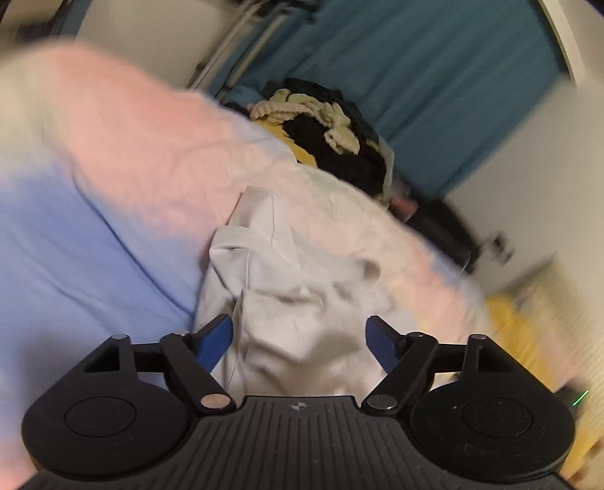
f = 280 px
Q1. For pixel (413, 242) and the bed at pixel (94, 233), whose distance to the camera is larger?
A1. Pixel (413, 242), it's more distant.

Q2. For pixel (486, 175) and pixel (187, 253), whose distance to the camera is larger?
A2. Pixel (486, 175), it's more distant.

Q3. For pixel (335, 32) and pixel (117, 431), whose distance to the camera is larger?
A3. Pixel (335, 32), it's more distant.

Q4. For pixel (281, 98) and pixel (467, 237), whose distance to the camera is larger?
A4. Pixel (467, 237), it's more distant.

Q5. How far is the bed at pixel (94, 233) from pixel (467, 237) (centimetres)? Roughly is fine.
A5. Estimated: 180 centimetres.

